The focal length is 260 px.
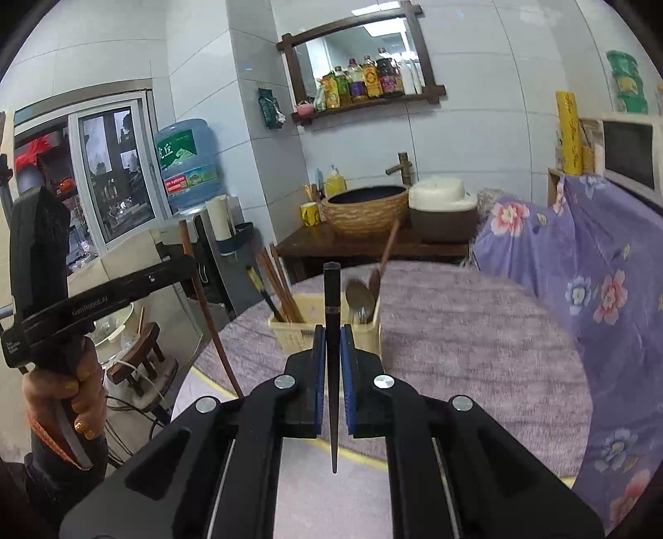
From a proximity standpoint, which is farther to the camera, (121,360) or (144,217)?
(144,217)

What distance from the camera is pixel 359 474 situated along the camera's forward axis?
24.3cm

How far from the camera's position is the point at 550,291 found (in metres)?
0.58

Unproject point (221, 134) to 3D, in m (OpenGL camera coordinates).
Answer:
(-0.500, 0.606, -0.965)

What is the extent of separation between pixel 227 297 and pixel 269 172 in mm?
592

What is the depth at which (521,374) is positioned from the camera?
0.30 meters

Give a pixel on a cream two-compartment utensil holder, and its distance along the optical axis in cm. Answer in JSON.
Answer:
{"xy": [290, 331], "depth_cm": 32.0}

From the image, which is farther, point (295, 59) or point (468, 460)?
point (295, 59)

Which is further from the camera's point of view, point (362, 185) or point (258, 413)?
point (362, 185)

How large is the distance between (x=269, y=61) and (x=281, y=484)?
154.4 cm

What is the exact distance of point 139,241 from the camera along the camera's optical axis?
94.4cm

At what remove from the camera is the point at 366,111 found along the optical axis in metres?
1.07

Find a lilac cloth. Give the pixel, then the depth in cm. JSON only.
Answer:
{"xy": [476, 331], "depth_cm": 41.6}

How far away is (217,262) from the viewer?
1.01 meters

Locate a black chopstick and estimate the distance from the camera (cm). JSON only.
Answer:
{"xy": [332, 290], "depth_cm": 10.6}

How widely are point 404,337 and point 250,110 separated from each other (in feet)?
3.44

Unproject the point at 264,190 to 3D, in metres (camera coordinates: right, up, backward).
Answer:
(-0.294, 0.337, -1.047)

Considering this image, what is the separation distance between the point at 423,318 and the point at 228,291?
0.87 meters

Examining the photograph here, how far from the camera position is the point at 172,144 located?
2.642 feet

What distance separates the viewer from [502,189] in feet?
3.24
